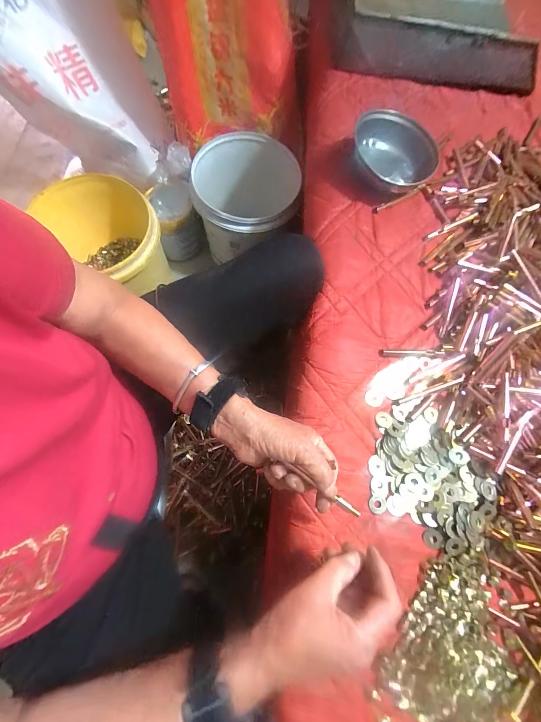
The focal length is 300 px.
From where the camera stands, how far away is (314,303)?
1.401 feet

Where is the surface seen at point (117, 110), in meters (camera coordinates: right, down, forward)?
(-0.392, -0.640, 0.764)

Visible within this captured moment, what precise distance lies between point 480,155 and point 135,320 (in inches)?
25.26

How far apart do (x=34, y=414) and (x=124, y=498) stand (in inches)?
6.28

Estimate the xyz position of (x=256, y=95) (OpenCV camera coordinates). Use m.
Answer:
(-0.032, -0.609, 0.685)

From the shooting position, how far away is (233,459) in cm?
63.4

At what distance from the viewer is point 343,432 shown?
15.28 inches

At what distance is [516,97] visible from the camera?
0.589 meters

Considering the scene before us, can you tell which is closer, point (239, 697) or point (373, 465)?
point (239, 697)

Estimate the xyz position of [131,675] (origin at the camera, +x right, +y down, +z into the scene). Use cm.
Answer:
(-11.5, 25.9, 24.6)

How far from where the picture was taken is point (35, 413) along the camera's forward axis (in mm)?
205

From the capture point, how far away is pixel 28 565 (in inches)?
7.95

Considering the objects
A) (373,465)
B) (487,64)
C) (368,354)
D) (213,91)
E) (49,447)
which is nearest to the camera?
(49,447)

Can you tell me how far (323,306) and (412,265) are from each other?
0.546 ft

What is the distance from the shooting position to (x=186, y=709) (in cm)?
21.7

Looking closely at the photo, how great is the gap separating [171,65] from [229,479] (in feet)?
3.204

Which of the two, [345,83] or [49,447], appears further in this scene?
[345,83]

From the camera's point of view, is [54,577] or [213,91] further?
[213,91]

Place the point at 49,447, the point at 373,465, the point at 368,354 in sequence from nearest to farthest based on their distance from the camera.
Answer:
1. the point at 49,447
2. the point at 373,465
3. the point at 368,354

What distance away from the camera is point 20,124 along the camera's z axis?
4.101 ft

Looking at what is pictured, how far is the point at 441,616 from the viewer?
327 mm

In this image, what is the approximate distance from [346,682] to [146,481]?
0.304m

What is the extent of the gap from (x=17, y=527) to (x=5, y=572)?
25mm
